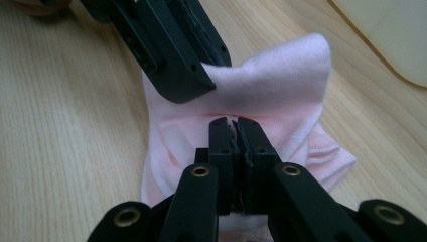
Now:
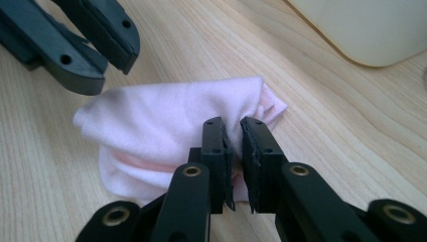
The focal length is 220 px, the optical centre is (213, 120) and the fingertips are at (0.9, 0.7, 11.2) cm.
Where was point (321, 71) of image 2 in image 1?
[371, 86]
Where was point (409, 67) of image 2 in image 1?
out of view
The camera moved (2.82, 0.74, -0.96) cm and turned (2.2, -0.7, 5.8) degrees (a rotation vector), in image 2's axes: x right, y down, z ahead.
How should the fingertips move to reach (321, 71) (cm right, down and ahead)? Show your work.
Match in image 1: (371, 86)
Lens distortion: small
With the camera's turn undone = (371, 86) rotated by (-2.2, 0.7, -5.8) degrees = (370, 78)
Disparity in x = 370 − 321 = 49 px
Pixels from centre = 370 − 213 = 157 px
Depth = (focal length × move right − pixels from centre × move ahead) / disparity = (220 × 2.82 − 157 × (-0.96)) / 49 = (620.4 − (-150.72)) / 49 = 771.12 / 49 = 15.7 cm
Right of the camera = (x − centre x) × depth / focal length = (321 − 213) × 15.7 / 220 = 7.7 cm
Down from the camera = (y − centre y) × depth / focal length = (71 − 120) × 15.7 / 220 = -3.5 cm
Offset = (right, down, depth) − fingertips = (7.7, -3.5, 15.7) − (0.9, 0.7, 11.2) = (6.8, -4.2, 4.5) cm
If I closed now, would that point be between the fingertips? no
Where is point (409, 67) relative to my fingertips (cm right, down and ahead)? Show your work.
Match in image 1: out of view, so can't triangulate
Depth by eye ≈ 16.1 cm
Right of the camera ≈ 14.5 cm
Down from the camera ≈ -4.0 cm
Offset = (right, down, depth) − fingertips = (14.5, -4.0, 16.1) − (0.9, 0.7, 11.2) = (13.6, -4.7, 4.9) cm
If I closed now, would that point be between the fingertips? no
